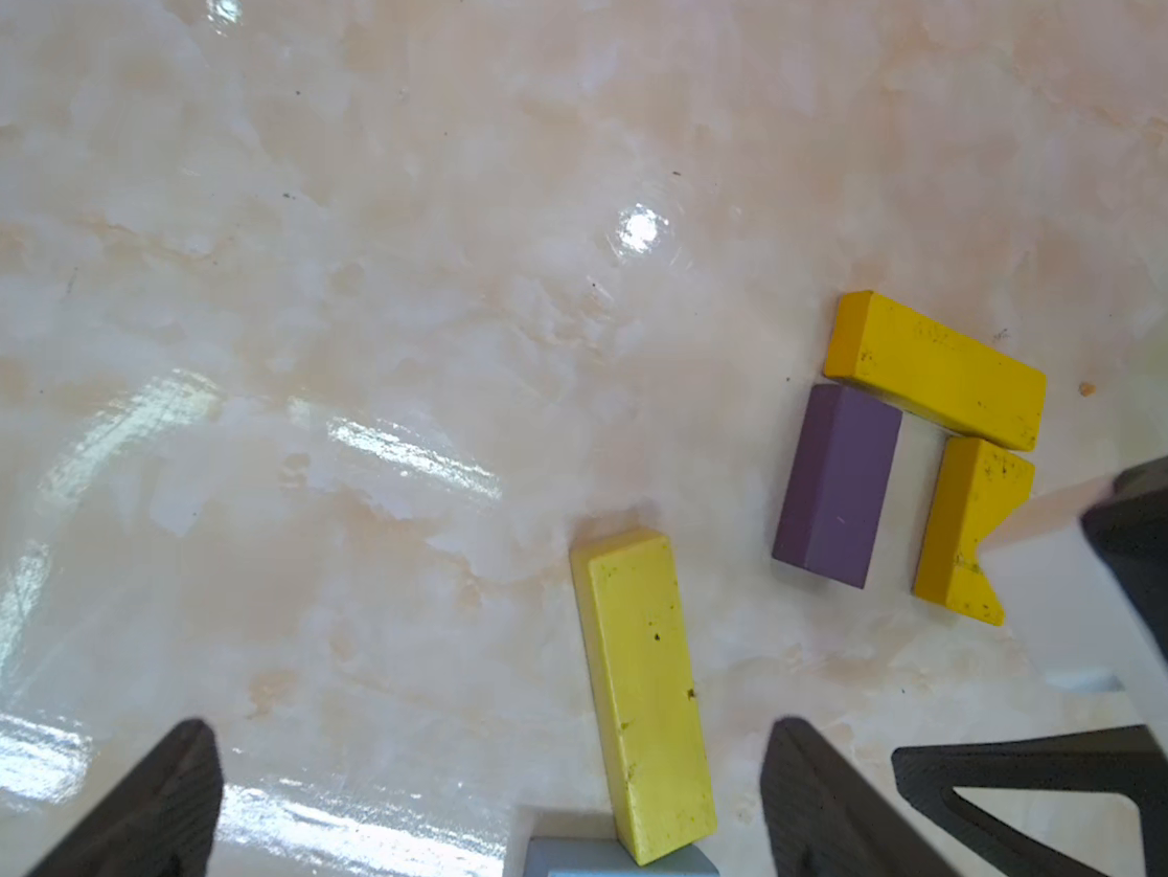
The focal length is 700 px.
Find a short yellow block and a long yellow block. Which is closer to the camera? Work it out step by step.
Short yellow block: pixel (987, 477), depth ~ 26.0 cm
Long yellow block: pixel (625, 572), depth ~ 21.2 cm
Compare the depths: 21.2 < 26.0
Answer: long yellow block
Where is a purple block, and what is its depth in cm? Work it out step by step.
Position in the image: (848, 437)
Opposite edges: (817, 574), (858, 389)
Apparent size = sqrt((858 - 817)**2 + (574 - 389)**2) = 189 px
Physical size ~ 6.0 cm
Distance from the camera = focal length * physical size / apparent size = 700 * 6.0 / 189 = 22.2 cm
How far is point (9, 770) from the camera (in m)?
0.173
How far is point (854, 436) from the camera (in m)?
0.240
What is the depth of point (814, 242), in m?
0.255
